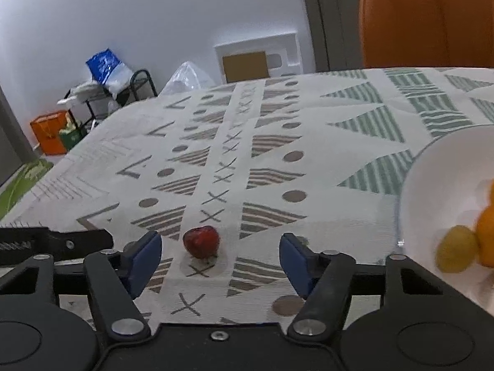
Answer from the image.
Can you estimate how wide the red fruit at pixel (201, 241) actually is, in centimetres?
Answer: 2.4 cm
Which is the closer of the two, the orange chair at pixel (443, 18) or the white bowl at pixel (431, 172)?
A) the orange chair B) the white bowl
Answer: B
